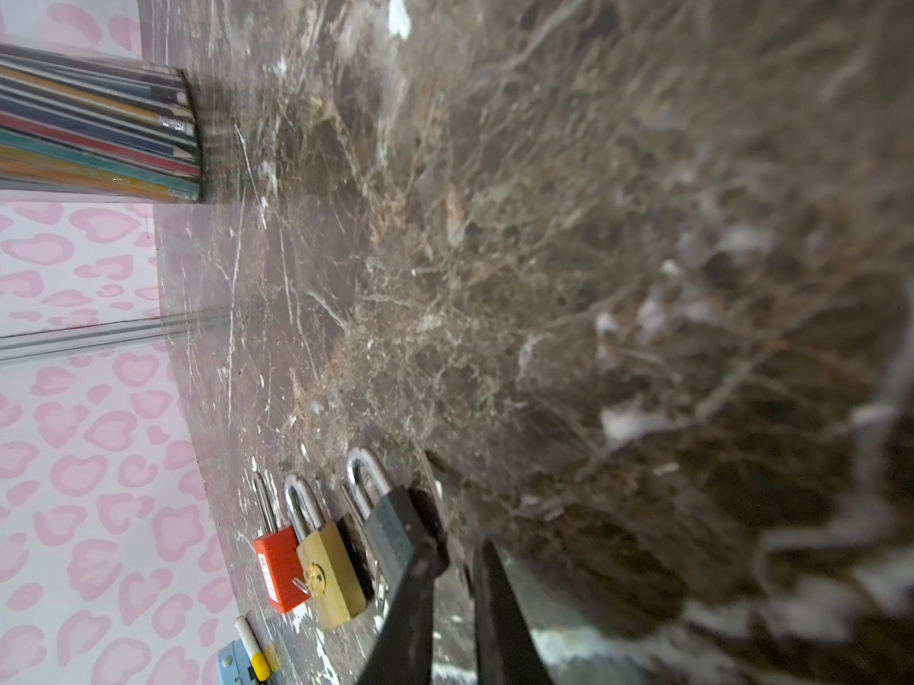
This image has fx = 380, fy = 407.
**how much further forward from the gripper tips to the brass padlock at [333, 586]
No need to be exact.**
2in

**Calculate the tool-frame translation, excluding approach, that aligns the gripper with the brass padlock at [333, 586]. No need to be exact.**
left by 2in, then down by 3in

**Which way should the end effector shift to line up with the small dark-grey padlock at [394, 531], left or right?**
left

